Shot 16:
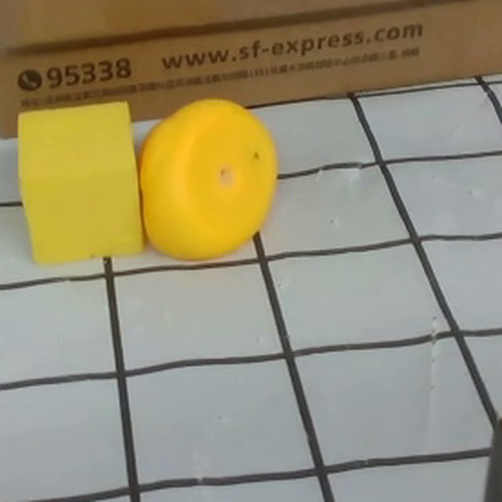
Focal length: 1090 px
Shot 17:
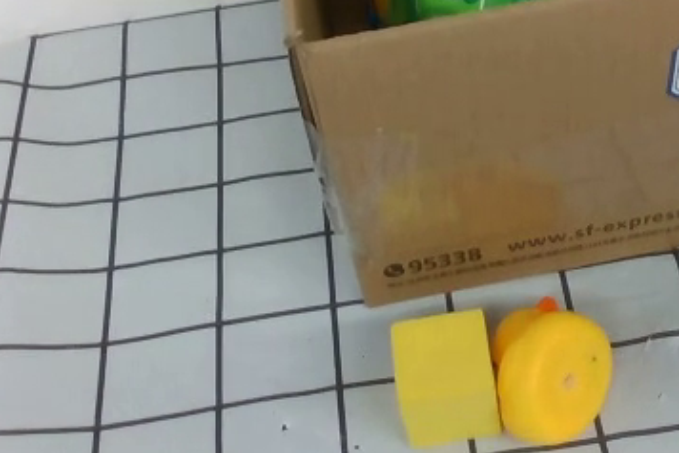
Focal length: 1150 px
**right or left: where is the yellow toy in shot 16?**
left

